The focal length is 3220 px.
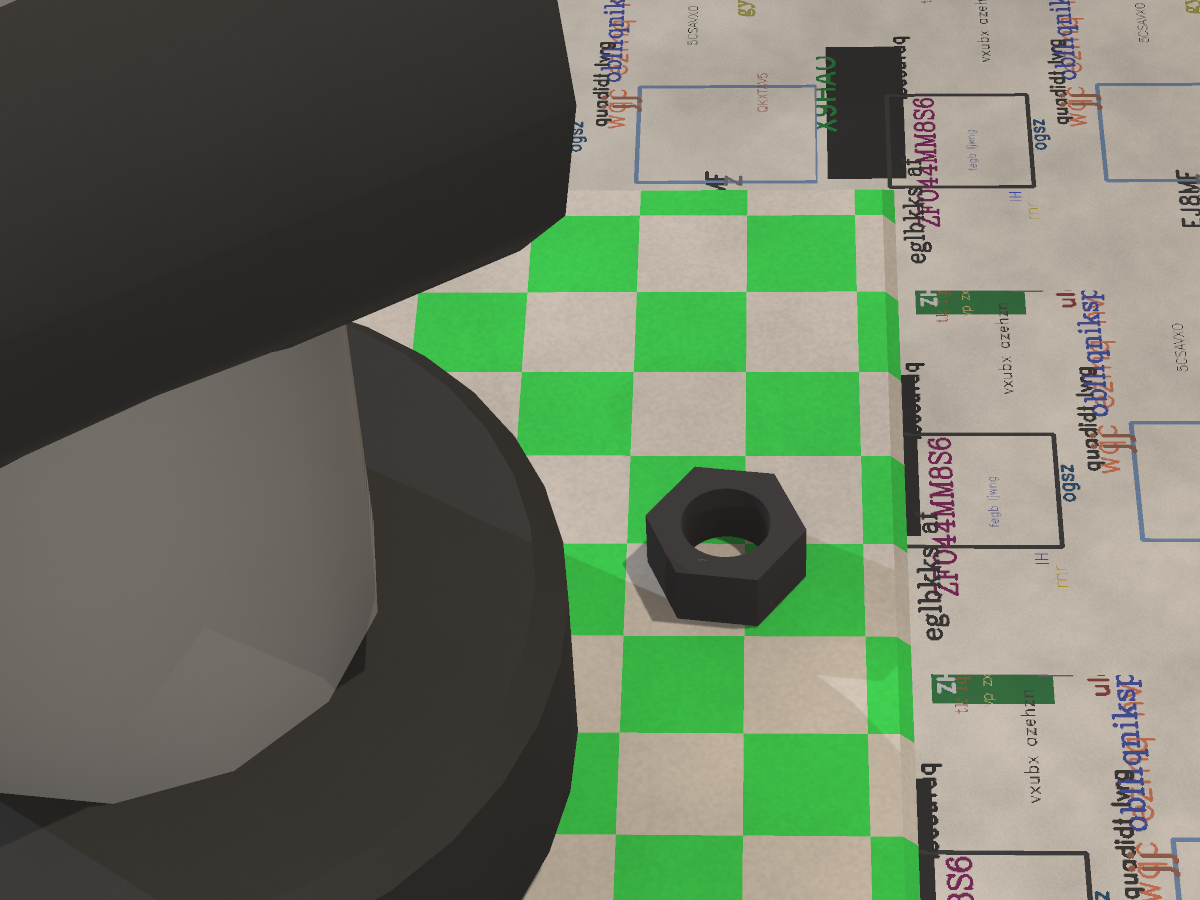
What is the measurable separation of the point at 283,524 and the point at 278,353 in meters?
0.025

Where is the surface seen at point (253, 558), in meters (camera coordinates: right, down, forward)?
(-0.039, 0.012, 0.364)

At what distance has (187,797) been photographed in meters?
0.382

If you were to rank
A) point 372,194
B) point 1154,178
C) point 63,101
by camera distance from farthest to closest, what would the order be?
point 1154,178 > point 372,194 > point 63,101

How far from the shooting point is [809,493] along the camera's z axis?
1.499 feet

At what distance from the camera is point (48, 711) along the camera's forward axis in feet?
1.214

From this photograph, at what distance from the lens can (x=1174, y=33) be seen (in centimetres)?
148.1

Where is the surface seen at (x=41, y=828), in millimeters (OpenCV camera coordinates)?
(-66, 45, 380)

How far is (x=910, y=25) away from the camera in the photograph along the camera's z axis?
1.492m

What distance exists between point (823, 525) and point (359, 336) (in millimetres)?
72

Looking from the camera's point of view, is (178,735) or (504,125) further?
(178,735)

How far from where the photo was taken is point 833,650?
0.438 m

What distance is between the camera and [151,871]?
0.376m

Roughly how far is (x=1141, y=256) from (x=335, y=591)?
1.041 m

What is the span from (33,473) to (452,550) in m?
0.080

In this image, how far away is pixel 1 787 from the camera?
38.3 centimetres

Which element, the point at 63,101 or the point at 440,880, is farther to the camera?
the point at 440,880
